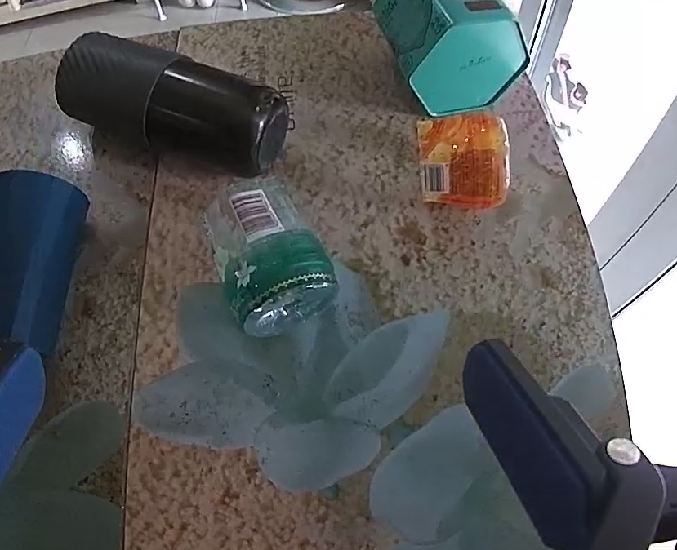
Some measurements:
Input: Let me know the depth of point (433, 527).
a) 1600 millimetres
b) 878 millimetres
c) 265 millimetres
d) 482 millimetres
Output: c)
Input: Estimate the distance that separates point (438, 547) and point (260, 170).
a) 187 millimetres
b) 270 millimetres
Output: b)
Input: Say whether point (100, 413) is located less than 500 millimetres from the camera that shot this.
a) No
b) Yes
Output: b)
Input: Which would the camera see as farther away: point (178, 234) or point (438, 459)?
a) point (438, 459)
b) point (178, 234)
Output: b)
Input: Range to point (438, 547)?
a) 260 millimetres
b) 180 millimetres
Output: a)
